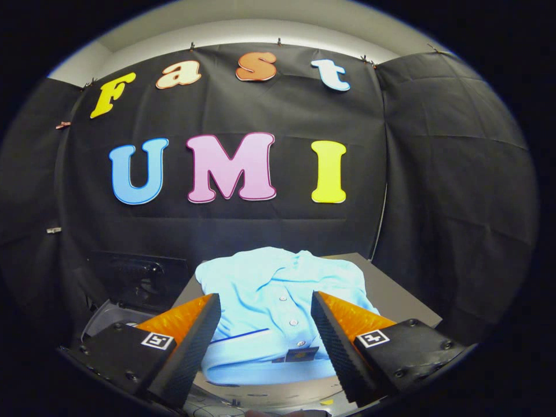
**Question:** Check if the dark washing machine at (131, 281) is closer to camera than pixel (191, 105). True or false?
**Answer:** True.

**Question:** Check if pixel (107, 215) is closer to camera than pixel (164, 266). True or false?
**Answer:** False.

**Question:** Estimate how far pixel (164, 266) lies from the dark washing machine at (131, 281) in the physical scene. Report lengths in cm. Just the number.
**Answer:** 13.0

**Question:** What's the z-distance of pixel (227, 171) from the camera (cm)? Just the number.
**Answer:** 67.8

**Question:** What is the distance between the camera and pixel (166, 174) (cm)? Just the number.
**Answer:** 62.9

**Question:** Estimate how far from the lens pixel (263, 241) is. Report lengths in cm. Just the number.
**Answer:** 72.6

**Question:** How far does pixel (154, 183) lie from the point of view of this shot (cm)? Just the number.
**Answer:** 62.1

